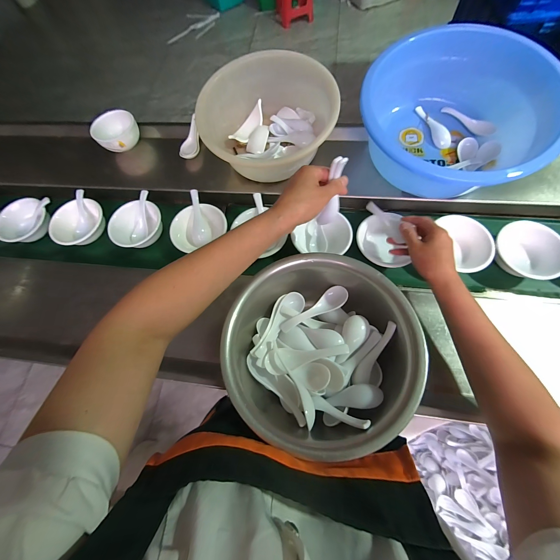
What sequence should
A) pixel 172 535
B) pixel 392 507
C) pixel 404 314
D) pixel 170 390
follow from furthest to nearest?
pixel 170 390
pixel 404 314
pixel 392 507
pixel 172 535

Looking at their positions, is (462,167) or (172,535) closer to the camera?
(172,535)

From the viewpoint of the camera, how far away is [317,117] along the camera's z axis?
511 millimetres

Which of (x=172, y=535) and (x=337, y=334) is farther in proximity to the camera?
(x=337, y=334)

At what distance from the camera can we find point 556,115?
386mm

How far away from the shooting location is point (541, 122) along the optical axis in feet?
1.336

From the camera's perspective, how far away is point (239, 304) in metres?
0.340

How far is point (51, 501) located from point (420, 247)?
1.479 ft

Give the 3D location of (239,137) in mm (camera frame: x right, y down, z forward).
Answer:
(-91, -318, 533)

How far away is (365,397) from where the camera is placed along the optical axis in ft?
0.996

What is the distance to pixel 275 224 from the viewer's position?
0.282 meters

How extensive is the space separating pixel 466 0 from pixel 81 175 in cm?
194.3

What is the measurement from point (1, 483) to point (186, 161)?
0.598 meters

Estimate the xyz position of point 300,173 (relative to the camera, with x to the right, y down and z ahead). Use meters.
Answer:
(0.026, -0.136, 0.305)

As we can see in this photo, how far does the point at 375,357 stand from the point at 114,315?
1.063ft

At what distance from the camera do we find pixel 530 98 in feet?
1.370

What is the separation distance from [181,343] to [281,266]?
9.50 inches

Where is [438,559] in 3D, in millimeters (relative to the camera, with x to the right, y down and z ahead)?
(106, 187, 160)

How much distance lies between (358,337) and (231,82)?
55.9 centimetres

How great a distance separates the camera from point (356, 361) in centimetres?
34.4

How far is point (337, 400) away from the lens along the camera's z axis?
1.055 feet

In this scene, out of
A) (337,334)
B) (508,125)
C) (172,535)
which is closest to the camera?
(172,535)

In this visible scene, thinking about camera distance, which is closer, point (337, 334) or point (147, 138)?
point (337, 334)
